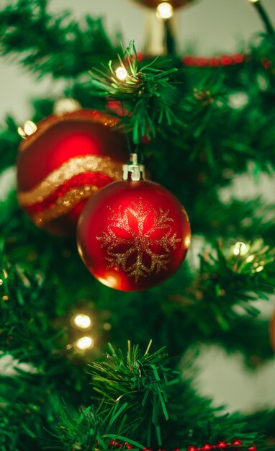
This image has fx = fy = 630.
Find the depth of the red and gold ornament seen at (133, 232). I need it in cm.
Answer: approx. 32.1 centimeters
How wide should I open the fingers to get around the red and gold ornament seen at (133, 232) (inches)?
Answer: approx. 2.3 inches
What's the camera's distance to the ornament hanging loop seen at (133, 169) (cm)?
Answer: approx. 33.7 centimeters
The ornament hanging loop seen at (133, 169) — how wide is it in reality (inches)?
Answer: approx. 0.5 inches
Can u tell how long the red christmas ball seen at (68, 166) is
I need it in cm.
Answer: approx. 7.6 centimeters
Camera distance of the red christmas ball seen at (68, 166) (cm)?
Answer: approx. 36.5 centimeters
